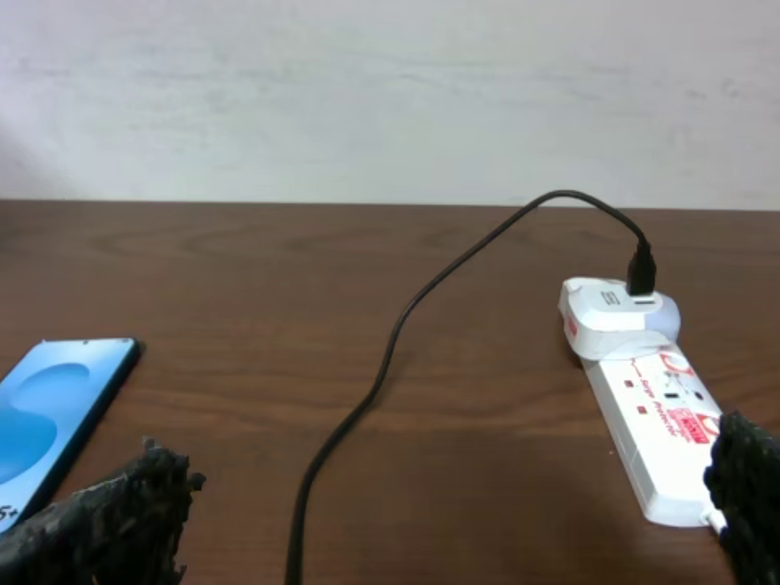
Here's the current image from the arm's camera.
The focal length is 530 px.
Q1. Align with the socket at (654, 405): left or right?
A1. I'd say right.

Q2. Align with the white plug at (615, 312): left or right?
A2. I'd say right.

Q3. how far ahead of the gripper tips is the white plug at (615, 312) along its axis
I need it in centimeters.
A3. About 22.6 centimeters, forward only.

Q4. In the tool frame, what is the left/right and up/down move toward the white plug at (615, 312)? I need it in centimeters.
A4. It's 11.6 centimeters right and 8.0 centimeters down in the gripper's frame.

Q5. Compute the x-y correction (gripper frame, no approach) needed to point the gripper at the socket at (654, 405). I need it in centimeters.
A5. The in-plane displacement from the gripper axis to the socket at (654, 405) amounts to 12.9 centimeters right and 11.6 centimeters down.

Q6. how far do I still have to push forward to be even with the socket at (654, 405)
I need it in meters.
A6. Around 0.178 meters forward.

